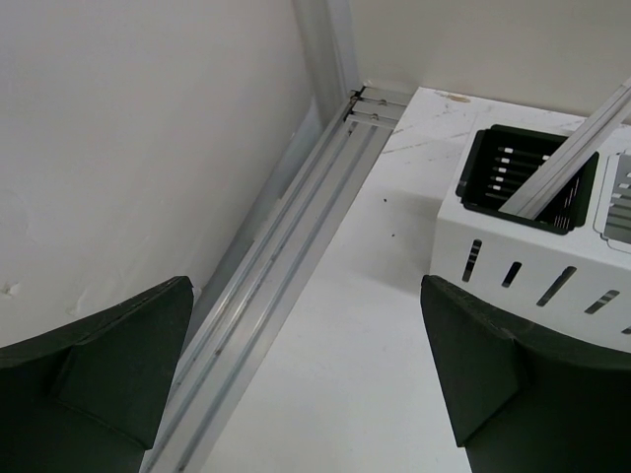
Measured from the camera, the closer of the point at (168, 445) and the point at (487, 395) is the point at (487, 395).
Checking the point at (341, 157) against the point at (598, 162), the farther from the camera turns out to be the point at (341, 157).
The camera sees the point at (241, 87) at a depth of 46.5 centimeters.
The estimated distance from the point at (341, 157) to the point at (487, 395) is 45.2 centimeters.
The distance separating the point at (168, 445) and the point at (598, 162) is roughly 43.5 centimeters.
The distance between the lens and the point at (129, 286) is 38.4 centimeters.
